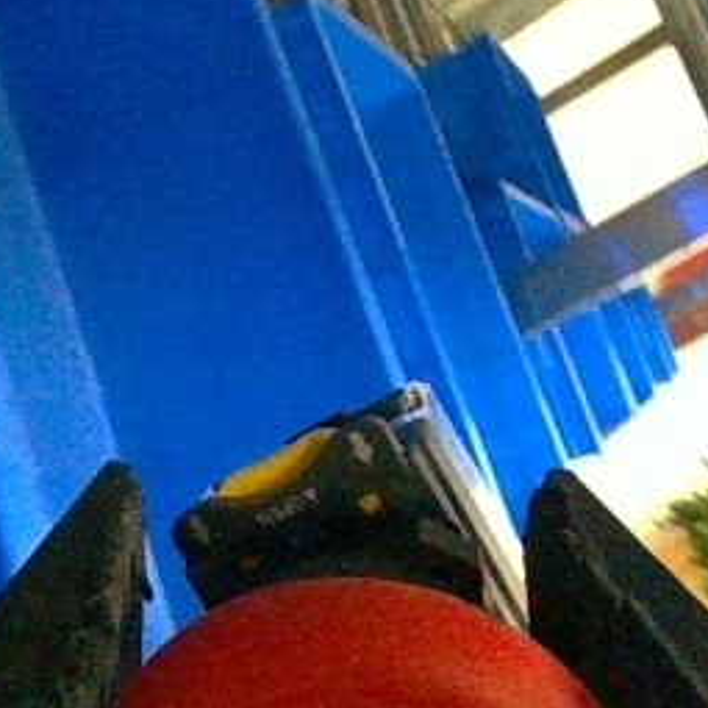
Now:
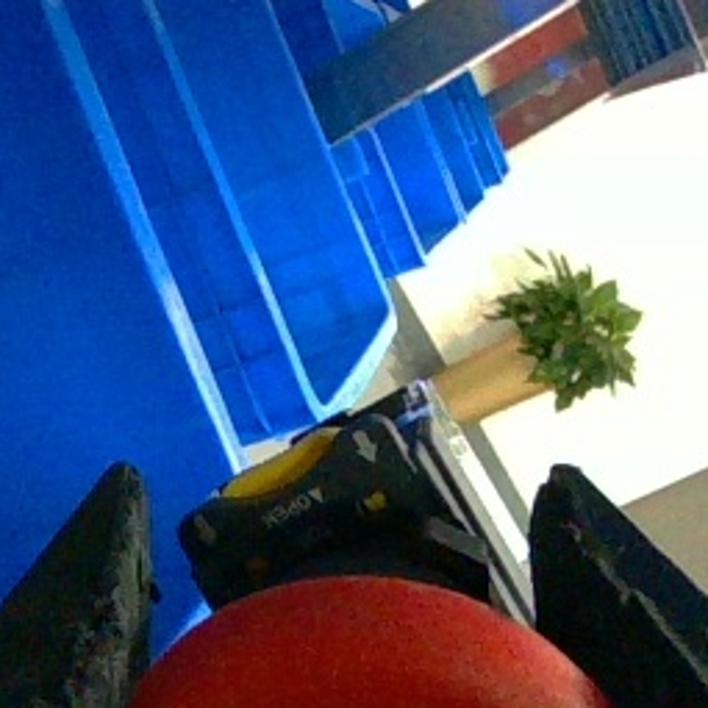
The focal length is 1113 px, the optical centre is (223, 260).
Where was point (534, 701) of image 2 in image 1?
on the gripper
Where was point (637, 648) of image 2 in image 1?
on the gripper
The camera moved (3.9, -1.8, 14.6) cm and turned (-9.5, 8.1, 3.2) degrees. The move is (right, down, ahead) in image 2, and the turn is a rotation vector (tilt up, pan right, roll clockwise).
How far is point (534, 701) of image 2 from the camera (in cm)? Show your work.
In image 1: it moves with the camera, so can't triangulate
Depth by eye ≈ 7.0 cm
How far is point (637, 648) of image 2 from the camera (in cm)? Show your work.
In image 1: it moves with the camera, so can't triangulate
Depth by eye ≈ 7.7 cm
